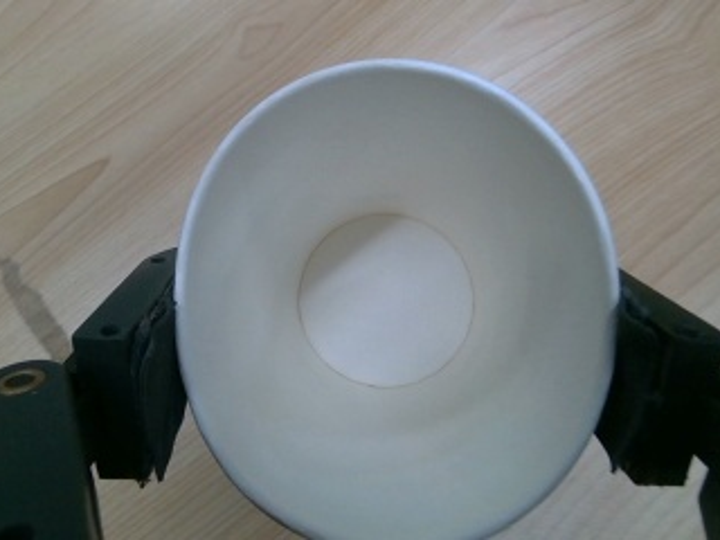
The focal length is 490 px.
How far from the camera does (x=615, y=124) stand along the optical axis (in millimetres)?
189

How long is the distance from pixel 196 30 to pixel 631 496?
227 mm

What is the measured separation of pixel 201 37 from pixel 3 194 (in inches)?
3.74

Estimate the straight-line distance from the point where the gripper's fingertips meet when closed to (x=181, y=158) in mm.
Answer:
103

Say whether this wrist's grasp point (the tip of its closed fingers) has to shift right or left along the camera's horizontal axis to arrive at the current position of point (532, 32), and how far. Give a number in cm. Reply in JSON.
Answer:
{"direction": "right", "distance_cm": 6.6}

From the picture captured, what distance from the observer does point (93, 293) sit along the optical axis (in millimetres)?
165

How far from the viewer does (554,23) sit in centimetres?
19.5

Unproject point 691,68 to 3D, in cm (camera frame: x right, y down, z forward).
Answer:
(12.5, -7.6, 19.5)

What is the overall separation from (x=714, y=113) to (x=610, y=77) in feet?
0.131

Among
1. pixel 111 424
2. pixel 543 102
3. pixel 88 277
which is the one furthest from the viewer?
pixel 543 102

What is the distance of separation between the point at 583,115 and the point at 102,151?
7.09 inches

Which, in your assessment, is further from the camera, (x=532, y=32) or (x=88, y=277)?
(x=532, y=32)

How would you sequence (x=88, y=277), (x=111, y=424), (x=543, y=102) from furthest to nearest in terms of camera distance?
(x=543, y=102) > (x=88, y=277) > (x=111, y=424)

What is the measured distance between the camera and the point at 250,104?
0.181m

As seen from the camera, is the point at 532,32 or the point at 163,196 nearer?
the point at 163,196

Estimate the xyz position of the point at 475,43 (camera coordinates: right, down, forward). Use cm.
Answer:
(4.4, -8.7, 19.1)

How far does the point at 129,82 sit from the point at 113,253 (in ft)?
0.219

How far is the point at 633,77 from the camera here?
0.193 meters

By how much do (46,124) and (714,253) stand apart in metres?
0.249

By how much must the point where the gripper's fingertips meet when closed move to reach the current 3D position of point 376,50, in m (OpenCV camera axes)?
(0.006, -0.092, 0.075)

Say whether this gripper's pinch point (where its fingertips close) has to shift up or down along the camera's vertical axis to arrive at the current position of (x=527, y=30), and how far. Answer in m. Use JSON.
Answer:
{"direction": "up", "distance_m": 0.100}

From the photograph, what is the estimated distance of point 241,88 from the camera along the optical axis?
18.2cm

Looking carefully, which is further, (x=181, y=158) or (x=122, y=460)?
(x=181, y=158)

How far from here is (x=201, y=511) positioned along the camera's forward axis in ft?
0.507

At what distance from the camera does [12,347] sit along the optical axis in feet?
0.523

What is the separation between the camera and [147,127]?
17.7 centimetres

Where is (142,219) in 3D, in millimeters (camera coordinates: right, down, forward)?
(-79, -18, 171)
